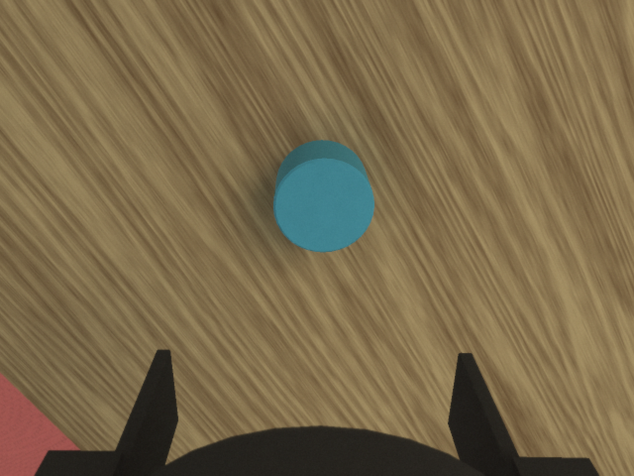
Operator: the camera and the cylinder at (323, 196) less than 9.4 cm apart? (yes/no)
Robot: No
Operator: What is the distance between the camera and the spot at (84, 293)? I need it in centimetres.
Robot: 28.6 cm.
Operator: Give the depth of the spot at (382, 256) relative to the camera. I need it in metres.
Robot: Its depth is about 0.281 m.
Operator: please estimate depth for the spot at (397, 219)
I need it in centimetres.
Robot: 27.2 cm.
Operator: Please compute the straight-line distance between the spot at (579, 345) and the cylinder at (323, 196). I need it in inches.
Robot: I get 7.1 in.
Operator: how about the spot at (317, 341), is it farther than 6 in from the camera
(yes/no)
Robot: Yes
